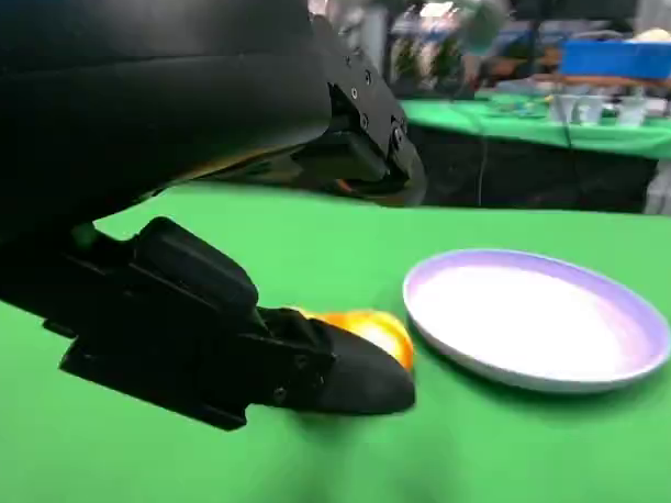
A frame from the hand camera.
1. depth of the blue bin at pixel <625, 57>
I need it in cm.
About 94.0 centimeters from the camera.
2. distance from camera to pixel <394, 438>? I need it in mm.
Maybe 246 millimeters.
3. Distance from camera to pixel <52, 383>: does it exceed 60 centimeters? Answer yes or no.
no
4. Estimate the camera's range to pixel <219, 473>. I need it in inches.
Close to 8.7 inches.
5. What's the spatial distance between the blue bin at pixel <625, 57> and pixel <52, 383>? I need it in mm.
Best guess: 1178 millimeters.
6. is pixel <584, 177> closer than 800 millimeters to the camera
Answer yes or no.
no
